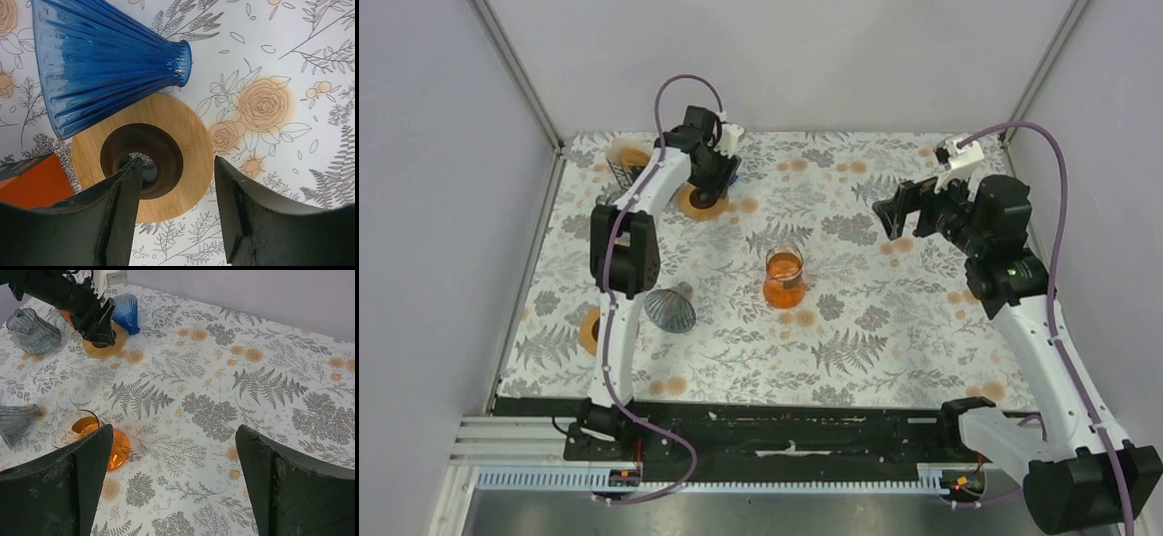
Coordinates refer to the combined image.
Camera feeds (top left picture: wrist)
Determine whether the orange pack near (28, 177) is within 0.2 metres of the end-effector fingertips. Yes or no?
yes
